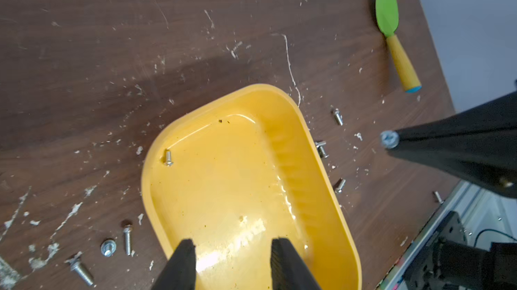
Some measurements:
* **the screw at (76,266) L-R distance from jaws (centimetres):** 12.5 to the left
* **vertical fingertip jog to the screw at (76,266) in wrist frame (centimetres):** 9.8 down
